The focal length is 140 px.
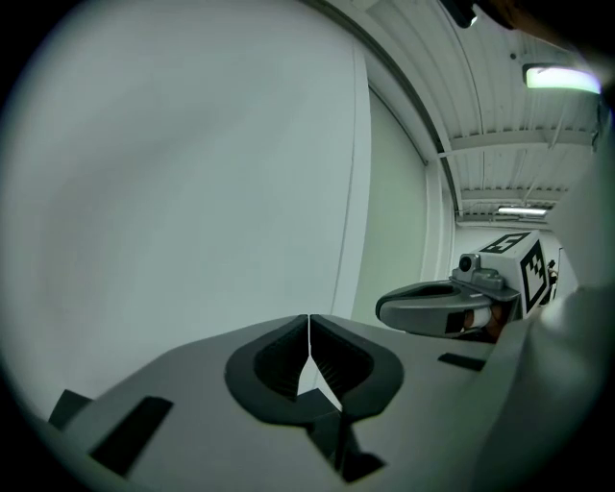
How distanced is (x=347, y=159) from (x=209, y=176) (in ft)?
1.204

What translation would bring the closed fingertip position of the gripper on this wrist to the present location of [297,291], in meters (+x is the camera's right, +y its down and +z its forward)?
(-0.032, 0.052, 0.215)

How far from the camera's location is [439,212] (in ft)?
4.657

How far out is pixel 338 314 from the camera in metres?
0.404

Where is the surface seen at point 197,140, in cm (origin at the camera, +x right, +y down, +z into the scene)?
(-19.5, -18.6, 18.5)

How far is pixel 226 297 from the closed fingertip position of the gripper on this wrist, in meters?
0.209

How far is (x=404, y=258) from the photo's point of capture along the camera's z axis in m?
1.087

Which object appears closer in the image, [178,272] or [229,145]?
[178,272]

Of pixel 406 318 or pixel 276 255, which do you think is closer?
pixel 406 318

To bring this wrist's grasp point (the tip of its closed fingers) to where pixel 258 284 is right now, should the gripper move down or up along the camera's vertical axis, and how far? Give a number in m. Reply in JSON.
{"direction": "down", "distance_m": 0.024}

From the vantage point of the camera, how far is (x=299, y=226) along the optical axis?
12.46 inches

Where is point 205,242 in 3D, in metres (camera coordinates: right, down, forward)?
(-0.173, -0.006, 0.215)

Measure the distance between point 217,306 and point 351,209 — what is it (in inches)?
15.87

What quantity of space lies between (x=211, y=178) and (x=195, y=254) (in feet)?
0.437

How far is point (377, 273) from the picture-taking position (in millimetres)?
821

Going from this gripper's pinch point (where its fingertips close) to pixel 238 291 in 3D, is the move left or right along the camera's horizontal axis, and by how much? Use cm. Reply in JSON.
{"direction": "left", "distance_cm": 13.8}

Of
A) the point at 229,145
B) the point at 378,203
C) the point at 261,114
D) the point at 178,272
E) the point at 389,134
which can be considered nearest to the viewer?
the point at 178,272

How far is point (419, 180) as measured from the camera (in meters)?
1.338

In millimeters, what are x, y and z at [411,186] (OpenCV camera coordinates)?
(994, -567, 1160)

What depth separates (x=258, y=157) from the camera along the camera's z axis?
0.829ft

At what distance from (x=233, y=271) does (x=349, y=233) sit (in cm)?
31.0

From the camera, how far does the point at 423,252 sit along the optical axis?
148.9 cm

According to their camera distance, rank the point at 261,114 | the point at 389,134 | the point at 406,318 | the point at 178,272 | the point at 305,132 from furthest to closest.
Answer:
1. the point at 389,134
2. the point at 305,132
3. the point at 261,114
4. the point at 178,272
5. the point at 406,318

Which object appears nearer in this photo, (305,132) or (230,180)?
(230,180)

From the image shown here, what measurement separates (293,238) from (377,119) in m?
1.150

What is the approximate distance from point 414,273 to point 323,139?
5.171 ft

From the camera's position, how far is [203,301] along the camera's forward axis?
216 mm
